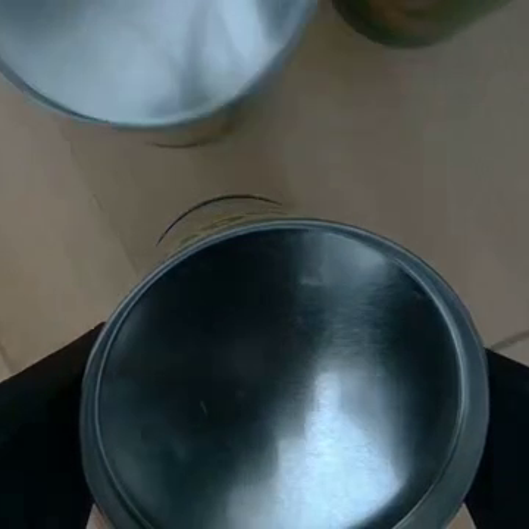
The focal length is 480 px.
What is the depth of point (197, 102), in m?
0.089
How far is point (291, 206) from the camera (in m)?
0.191
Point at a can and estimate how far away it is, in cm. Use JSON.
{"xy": [285, 409], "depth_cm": 8.2}
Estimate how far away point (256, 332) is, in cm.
8.0
